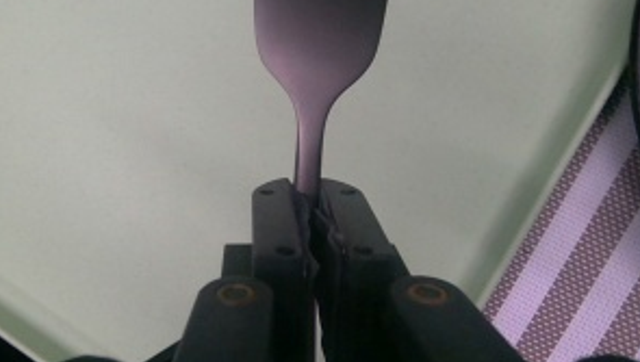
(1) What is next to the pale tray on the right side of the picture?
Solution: A striped woven mat
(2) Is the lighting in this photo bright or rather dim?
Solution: Rather dim
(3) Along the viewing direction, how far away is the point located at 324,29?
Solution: 92 mm
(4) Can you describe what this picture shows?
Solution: A black gripper holds a smooth utensil by its narrow neck above a pale tray, with a purple and white striped mat at the right.
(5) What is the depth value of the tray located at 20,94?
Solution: 206 mm
